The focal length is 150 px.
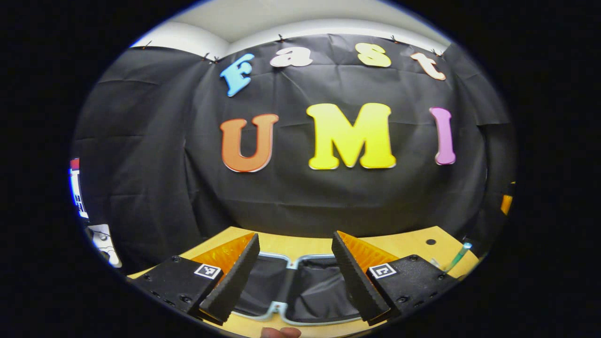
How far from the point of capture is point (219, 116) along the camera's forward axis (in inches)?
22.19

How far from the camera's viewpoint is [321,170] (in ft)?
1.697

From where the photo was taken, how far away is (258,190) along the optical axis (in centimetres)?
57.9

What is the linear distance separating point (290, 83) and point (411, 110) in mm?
482

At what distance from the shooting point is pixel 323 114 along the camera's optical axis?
477mm

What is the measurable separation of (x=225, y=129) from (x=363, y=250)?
2.154ft

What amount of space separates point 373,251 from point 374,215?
497 millimetres

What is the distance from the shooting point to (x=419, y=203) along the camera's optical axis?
0.455m

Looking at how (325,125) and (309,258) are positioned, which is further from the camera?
(325,125)

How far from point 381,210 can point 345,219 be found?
148mm

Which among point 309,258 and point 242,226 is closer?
point 309,258

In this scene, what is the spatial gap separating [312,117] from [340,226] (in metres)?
0.487

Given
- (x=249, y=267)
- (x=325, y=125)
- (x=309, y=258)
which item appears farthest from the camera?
(x=325, y=125)

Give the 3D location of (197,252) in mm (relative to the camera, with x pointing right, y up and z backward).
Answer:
(-354, -322, -347)

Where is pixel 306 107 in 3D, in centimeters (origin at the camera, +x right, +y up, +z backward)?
(2.4, 25.5, -48.6)

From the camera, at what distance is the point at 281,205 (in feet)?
1.880

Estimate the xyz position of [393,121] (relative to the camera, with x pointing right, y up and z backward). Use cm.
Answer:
(33.6, 20.1, -43.2)

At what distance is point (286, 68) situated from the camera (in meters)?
0.469

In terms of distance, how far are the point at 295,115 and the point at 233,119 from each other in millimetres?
270

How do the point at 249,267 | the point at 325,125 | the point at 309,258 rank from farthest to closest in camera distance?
the point at 325,125, the point at 309,258, the point at 249,267

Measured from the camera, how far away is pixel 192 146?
0.609 meters

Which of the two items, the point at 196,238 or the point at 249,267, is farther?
the point at 196,238

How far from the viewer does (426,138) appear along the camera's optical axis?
404mm
